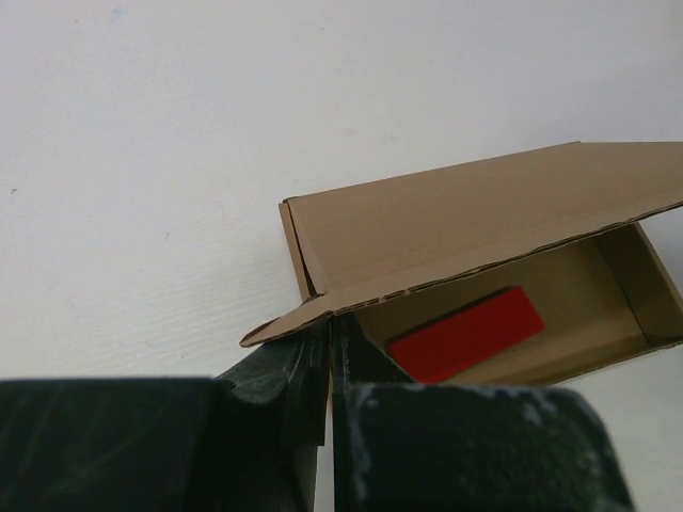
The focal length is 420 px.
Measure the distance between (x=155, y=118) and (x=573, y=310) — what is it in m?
0.31

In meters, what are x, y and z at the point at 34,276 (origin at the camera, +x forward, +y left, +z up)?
(0.242, 0.182, -0.010)

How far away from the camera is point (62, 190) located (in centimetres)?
26.6

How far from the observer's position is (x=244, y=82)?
31.1cm

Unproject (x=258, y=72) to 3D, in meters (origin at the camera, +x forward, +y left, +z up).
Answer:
(0.316, 0.066, 0.143)

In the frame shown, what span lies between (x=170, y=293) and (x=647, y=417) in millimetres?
280

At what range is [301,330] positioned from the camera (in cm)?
10.7

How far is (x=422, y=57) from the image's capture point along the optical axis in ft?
1.09

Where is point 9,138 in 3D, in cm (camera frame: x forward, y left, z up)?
(27.9, 22.8, 8.2)

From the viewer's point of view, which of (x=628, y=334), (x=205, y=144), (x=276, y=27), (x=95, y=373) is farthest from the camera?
(x=276, y=27)

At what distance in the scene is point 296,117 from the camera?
0.986 feet

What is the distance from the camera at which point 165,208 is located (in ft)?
0.87

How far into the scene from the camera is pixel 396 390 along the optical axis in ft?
0.11

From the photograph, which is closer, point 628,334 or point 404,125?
point 628,334

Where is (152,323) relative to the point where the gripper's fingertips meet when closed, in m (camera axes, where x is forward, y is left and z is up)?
(0.085, 0.105, -0.020)

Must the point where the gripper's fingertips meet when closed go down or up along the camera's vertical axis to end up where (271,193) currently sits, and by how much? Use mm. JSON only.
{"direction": "up", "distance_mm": 60}

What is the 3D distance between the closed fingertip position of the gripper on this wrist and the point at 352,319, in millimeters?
32

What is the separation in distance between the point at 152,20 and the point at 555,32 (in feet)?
1.11

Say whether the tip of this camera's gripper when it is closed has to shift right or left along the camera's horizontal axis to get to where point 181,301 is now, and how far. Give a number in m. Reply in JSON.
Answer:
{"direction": "left", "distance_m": 0.090}

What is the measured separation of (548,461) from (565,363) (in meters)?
0.24

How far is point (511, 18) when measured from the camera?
1.182 feet

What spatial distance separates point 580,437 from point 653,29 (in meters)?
0.47

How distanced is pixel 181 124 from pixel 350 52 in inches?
5.63

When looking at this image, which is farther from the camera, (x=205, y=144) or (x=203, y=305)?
(x=205, y=144)

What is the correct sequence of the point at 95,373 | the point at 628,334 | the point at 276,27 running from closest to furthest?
the point at 95,373 → the point at 628,334 → the point at 276,27

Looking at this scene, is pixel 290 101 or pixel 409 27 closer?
pixel 290 101

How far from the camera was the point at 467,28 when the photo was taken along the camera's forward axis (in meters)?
0.35
